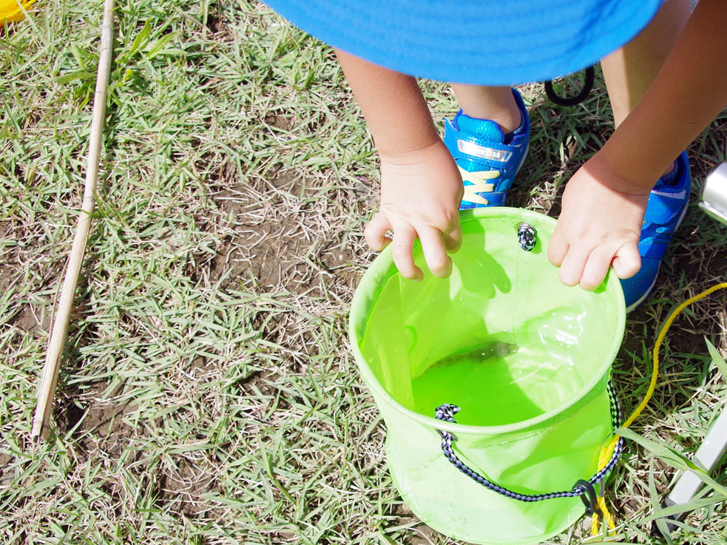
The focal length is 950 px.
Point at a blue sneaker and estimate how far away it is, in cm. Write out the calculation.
Location: (657, 231)
Opposite edges: (629, 311), (685, 153)
Span in the image = √((685 - 629)² + (311 - 153)²) = 168 px
Real span ≈ 13.9 cm
Depth = focal length × real span / span in the image = 950 × 13.9 / 168 = 78.6 cm
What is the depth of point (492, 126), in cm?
81.0
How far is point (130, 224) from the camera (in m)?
0.888
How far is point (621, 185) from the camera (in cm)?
61.1
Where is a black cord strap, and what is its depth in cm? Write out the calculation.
Location: (575, 491)
Opposite edges: (440, 444), (597, 482)
Span in the image = √((597 - 440)² + (482 - 444)²) = 162 px
Real span ≈ 11.4 cm
Depth = focal length × real span / span in the image = 950 × 11.4 / 162 = 66.9 cm
